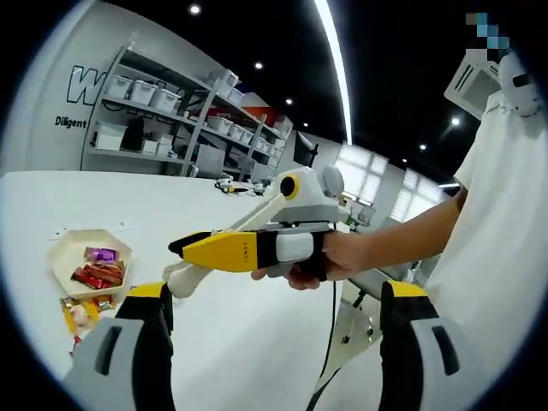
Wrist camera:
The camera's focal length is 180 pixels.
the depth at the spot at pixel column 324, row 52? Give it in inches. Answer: Estimated at 78 in.
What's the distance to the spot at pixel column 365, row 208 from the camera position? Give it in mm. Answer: 4918 mm, roughly.
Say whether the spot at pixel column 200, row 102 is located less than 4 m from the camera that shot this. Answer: Yes
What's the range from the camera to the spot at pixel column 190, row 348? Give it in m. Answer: I'd say 0.19 m.
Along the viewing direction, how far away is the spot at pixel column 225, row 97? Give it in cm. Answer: It's about 238 cm away.
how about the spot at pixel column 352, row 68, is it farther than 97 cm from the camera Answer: Yes
